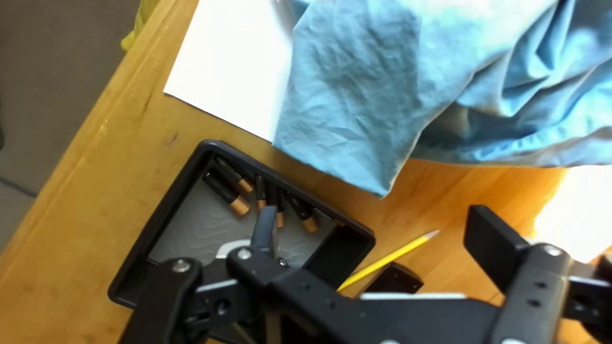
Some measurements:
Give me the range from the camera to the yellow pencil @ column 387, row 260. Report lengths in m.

0.376

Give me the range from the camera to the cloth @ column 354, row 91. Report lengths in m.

0.236

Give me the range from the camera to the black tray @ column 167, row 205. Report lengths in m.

0.273

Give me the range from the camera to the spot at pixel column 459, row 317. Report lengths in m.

0.088

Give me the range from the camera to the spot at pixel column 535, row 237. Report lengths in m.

0.390

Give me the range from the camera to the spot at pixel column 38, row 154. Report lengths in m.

1.064

